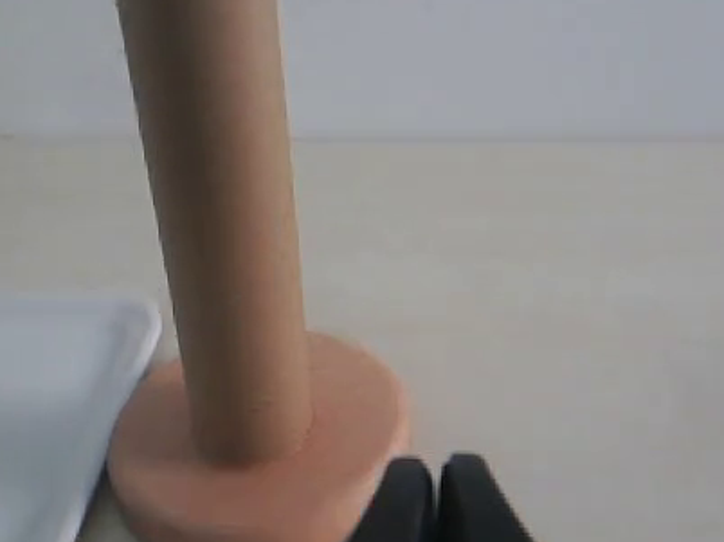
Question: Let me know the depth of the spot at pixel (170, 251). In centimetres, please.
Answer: 32.9

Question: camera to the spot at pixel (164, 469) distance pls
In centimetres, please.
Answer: 37.1

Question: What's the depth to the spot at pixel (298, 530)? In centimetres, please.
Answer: 34.7

